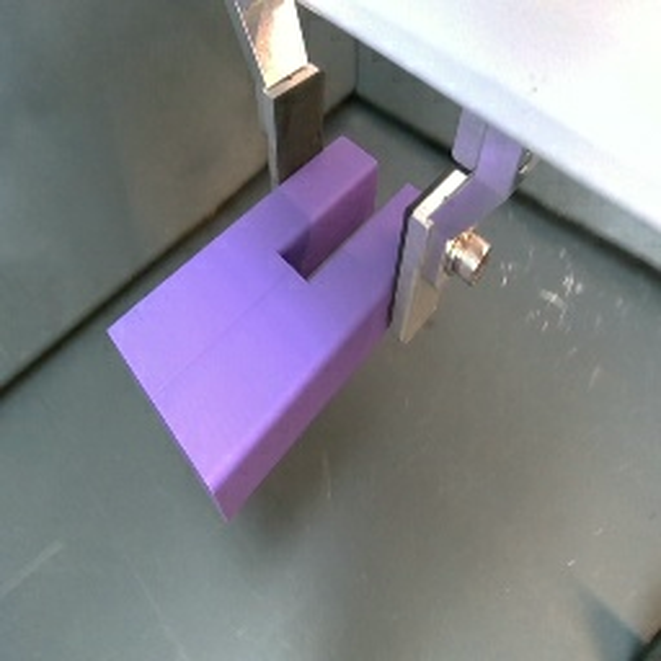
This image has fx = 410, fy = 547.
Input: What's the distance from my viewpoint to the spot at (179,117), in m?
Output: Approximately 0.232 metres.
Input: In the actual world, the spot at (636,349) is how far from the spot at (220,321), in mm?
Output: roughly 202 millimetres
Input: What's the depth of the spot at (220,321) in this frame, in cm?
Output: 12.4 centimetres.
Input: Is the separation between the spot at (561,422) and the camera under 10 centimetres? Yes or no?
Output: no
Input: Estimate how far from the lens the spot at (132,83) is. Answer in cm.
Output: Approximately 21.8 centimetres.
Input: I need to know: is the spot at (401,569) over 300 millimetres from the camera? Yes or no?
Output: no
